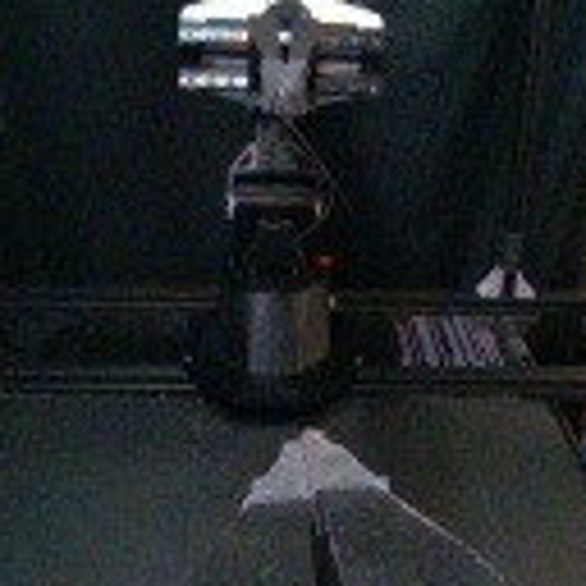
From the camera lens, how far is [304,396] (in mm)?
729

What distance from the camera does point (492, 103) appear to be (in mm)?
946

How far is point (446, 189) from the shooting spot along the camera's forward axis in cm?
97.8

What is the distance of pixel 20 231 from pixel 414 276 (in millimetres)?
548

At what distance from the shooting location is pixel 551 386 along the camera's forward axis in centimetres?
77.6

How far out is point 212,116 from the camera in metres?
0.964

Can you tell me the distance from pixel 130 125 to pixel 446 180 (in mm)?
424

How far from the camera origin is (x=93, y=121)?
960 millimetres

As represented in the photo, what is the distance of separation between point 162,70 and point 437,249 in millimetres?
409

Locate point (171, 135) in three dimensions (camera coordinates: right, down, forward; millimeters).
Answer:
(-162, -157, 969)

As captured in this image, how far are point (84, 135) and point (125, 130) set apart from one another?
0.055 metres

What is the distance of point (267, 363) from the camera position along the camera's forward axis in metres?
0.733

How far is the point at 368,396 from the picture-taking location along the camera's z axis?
30.25 inches

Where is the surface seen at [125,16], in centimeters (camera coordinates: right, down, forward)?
(-21.2, -26.2, 92.6)

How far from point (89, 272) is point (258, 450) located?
0.434m

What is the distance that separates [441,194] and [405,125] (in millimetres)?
89

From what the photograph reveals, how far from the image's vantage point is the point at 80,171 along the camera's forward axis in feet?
3.205

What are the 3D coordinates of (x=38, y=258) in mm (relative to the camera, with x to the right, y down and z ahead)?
(-356, -36, 1006)
